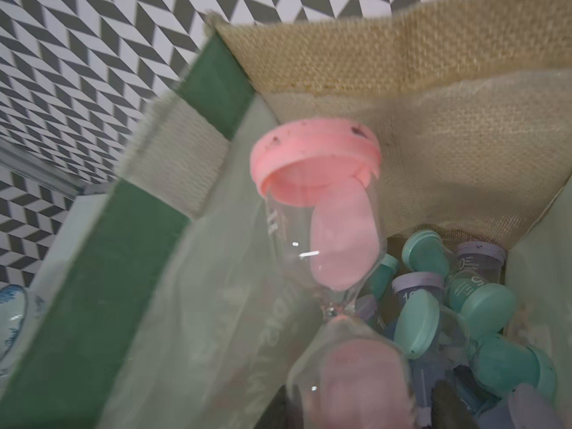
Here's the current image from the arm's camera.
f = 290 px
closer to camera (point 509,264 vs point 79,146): Point 509,264.
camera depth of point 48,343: 3.8 inches.
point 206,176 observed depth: 5.1 inches.
